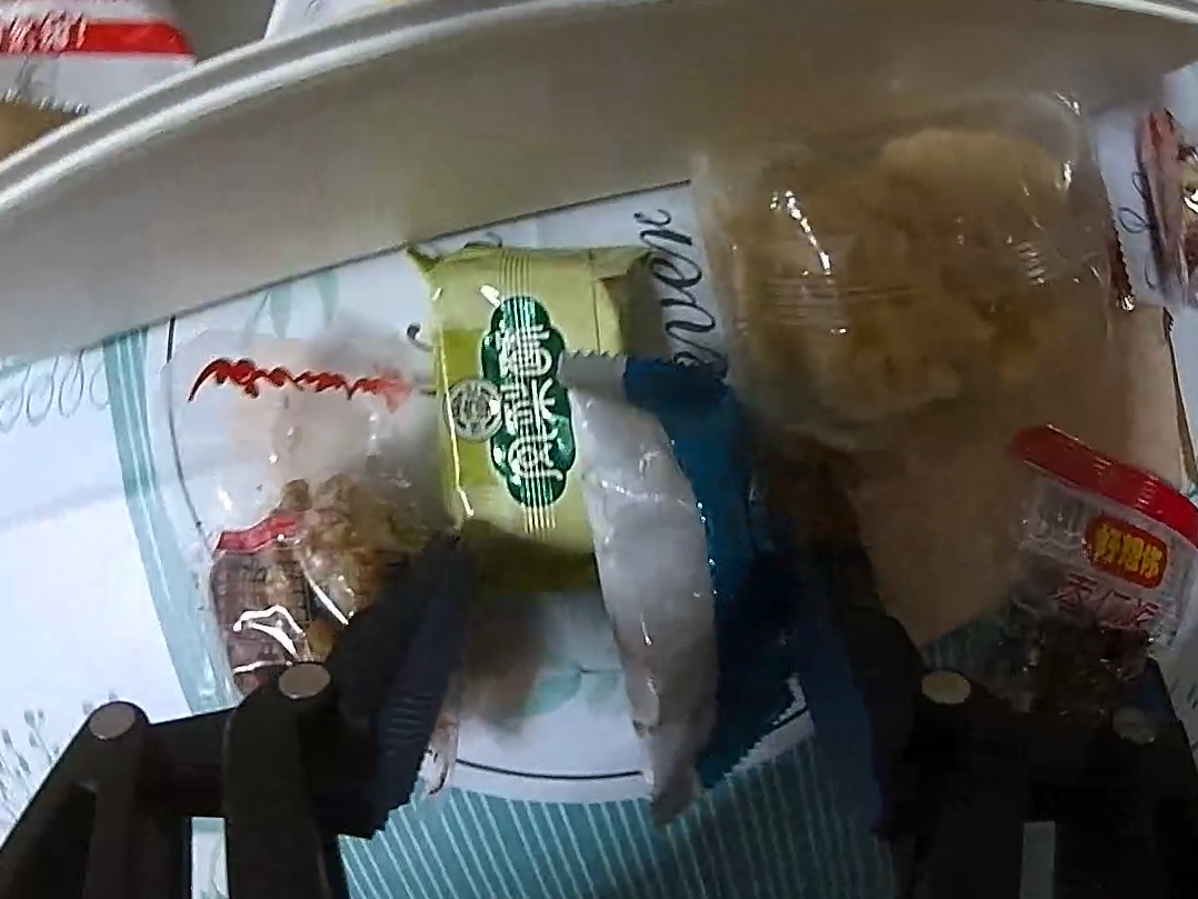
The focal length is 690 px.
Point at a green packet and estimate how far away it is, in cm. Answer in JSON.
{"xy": [527, 406], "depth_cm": 12.2}
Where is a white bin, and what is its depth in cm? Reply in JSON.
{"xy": [399, 150], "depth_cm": 8.5}
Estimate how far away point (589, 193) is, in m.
0.135
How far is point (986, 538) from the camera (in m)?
0.131
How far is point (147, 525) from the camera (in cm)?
13.0
